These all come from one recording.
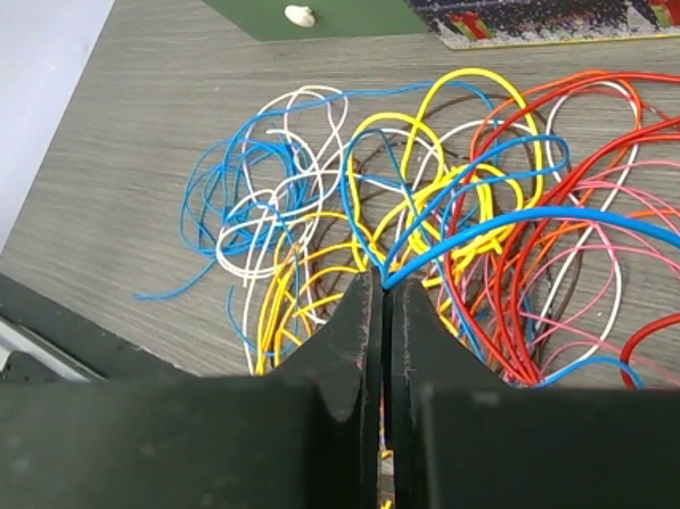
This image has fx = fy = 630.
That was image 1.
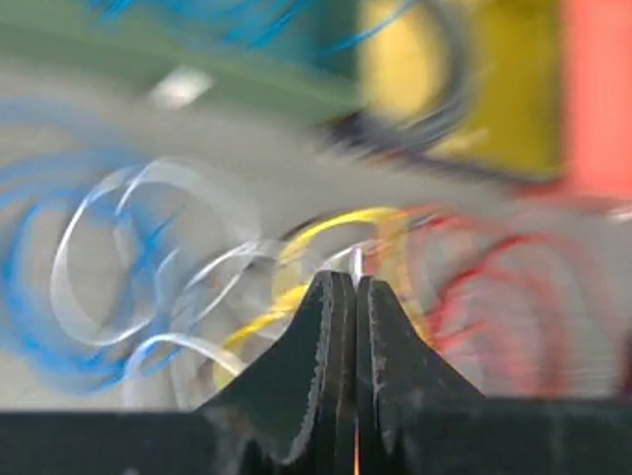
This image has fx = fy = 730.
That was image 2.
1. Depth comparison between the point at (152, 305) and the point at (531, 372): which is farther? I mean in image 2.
the point at (531, 372)
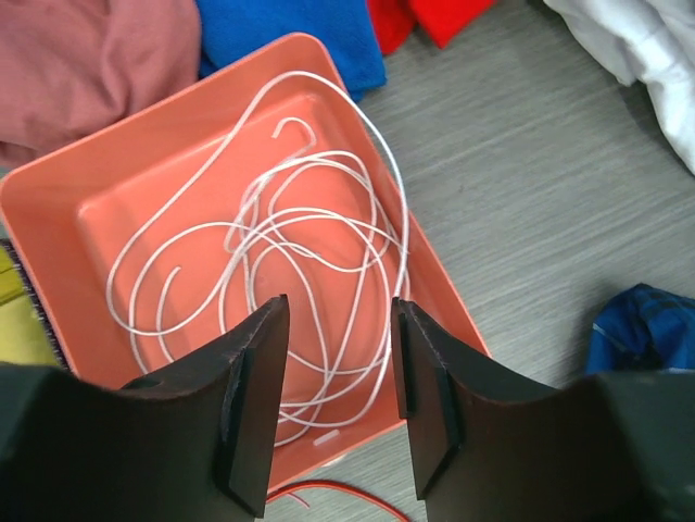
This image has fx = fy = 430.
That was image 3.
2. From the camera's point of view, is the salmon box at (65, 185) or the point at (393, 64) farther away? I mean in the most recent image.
the point at (393, 64)
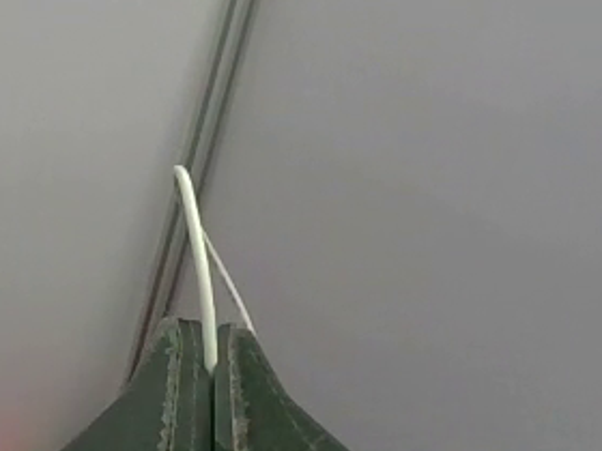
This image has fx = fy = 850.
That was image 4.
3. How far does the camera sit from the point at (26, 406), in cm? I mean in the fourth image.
96.8 cm
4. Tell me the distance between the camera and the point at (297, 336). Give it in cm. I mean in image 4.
94.8 cm
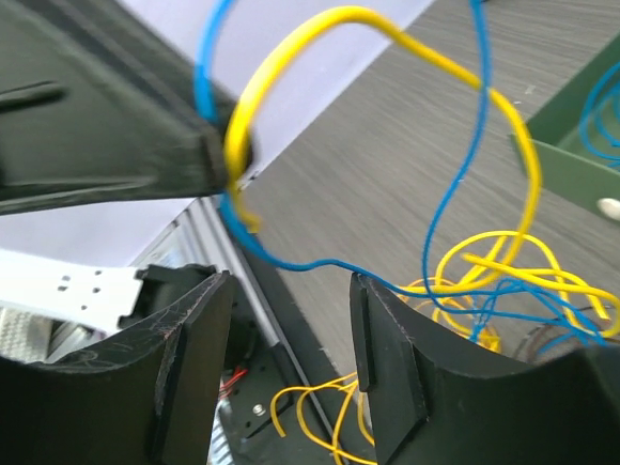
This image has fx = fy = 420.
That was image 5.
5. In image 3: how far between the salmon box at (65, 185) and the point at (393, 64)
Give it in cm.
20.9 cm
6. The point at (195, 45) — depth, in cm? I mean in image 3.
23.0 cm
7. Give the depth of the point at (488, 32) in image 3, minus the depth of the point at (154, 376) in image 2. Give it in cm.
-8.4 cm
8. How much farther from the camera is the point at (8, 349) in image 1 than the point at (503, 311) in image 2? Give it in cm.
9.8 cm
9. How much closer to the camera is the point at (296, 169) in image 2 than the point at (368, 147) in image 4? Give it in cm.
45.6 cm
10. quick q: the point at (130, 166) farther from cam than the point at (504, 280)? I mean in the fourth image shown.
yep
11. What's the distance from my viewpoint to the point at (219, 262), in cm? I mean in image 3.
26.2 cm
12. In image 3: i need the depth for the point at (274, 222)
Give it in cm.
26.3 cm
